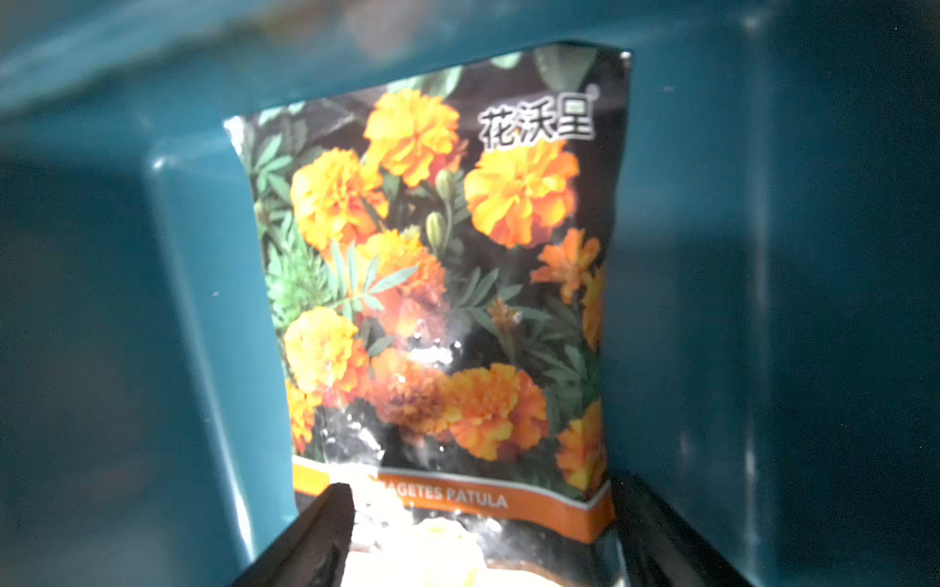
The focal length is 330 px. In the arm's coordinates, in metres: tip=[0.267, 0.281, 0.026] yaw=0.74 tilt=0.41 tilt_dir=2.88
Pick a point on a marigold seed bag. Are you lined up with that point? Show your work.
Marigold seed bag: at (443, 285)
Where the gripper would land: (474, 490)
Gap right in the image ≈ -0.007 m
Gap up in the image ≈ 0.056 m
Image right, in the arm's axes = (cos(yaw), sin(yaw)) = (cos(0.74), sin(0.74)) = (0.738, 0.674)
Image up, in the arm's axes = (-sin(yaw), cos(yaw)) = (-0.674, 0.738)
Move = gap right · image right + gap up · image up = -0.007 · (0.738, 0.674) + 0.056 · (-0.674, 0.738) = (-0.043, 0.037) m
New position = tip + move = (0.267, 0.281) + (-0.043, 0.037) = (0.224, 0.318) m
Distance to move = √((-0.043)² + 0.037²) = 0.057 m
Lined up (within 0.02 m)? 0.057 ≥ 0.02, so no
